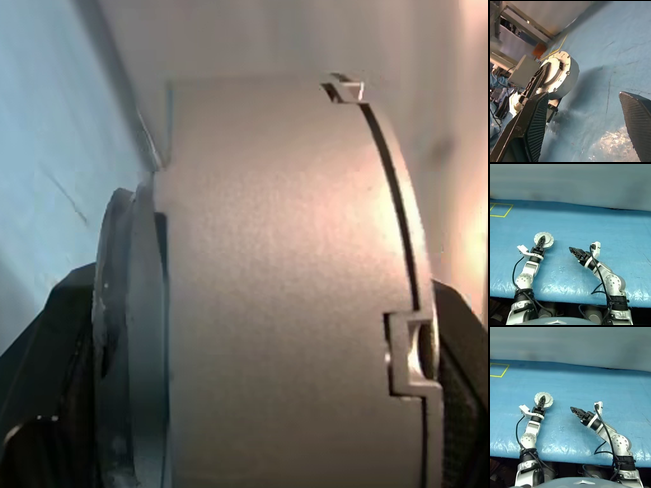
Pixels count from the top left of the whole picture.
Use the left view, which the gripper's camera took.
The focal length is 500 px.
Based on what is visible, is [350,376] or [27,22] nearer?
[350,376]

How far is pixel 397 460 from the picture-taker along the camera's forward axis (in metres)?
0.063

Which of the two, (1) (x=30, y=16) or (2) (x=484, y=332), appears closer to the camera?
(2) (x=484, y=332)

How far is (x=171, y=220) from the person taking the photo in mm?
66

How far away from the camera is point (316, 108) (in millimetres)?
78

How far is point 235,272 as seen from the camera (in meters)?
0.063

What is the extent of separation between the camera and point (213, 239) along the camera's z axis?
0.064 metres

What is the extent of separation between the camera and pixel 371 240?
0.221 ft

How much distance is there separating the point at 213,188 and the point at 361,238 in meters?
0.021

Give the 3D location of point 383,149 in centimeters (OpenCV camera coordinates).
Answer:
(2.0, -1.4, 7.4)

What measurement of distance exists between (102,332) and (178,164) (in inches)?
1.02

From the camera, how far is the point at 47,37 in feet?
0.942

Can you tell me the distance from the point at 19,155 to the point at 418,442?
18.7cm

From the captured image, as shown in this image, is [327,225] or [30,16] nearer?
[327,225]

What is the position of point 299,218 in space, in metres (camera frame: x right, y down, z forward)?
(0.007, -0.003, 0.067)

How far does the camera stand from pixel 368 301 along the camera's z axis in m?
0.065

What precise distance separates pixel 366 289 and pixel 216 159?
27 millimetres
